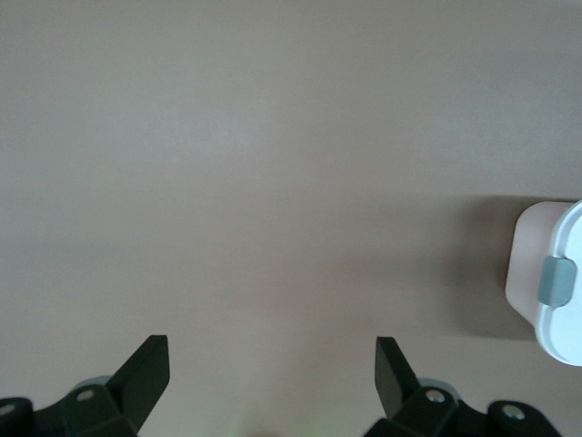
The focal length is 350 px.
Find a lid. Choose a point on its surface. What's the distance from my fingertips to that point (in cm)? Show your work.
Where the fingertips would meet: at (271, 355), depth ≈ 16.4 cm
Lid: at (558, 325), depth ≈ 47.0 cm
Ahead = object depth − fingertip depth = 47.0 − 16.4 = 30.6 cm
Right of the fingertips ≈ 36.7 cm
Down from the fingertips ≈ 7.6 cm
Distance = √(ahead² + right² + down²) = √(30.6² + 36.7² + 7.6²) = 48.4 cm
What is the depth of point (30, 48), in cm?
59.2
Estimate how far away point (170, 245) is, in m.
0.637
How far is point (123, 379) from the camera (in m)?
0.117
